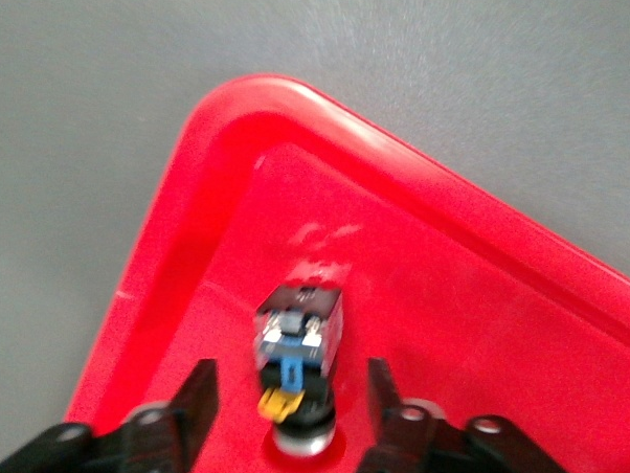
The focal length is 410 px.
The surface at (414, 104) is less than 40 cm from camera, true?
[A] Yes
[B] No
[A] Yes
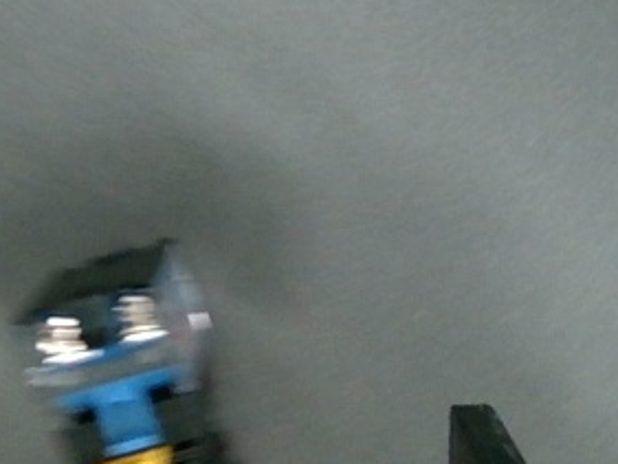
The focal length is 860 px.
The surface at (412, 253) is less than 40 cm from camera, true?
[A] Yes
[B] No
[A] Yes
